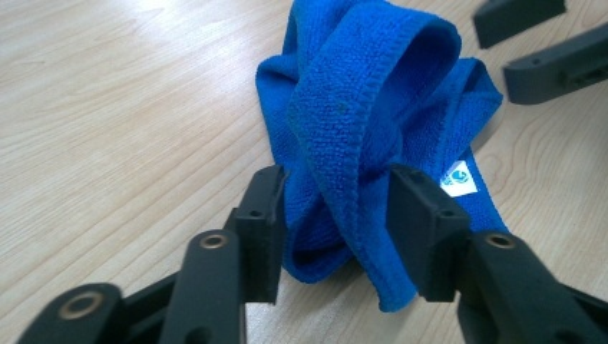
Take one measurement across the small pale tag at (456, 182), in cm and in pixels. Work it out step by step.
Real size ≈ 1.5 cm
Endpoints: (450, 169), (463, 194)
Size in the image = √((463 - 450)² + (194 - 169)²) = 28 px
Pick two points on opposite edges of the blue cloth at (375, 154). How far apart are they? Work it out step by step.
Real size ≈ 10.7 cm
Endpoints: (274, 157), (471, 152)
Size in the image = √((471 - 274)² + (157 - 152)²) = 197 px
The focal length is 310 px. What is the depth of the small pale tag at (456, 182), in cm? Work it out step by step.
Depth = focal length · real size / size in the image = 310 · 1.5 / 28 = 16.6 cm
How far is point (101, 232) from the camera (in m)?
0.149
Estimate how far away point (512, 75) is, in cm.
13.8
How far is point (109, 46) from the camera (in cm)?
23.6
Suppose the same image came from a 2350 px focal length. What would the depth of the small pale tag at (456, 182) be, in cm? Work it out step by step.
Depth = focal length · real size / size in the image = 2350 · 1.5 / 28 = 125.9 cm
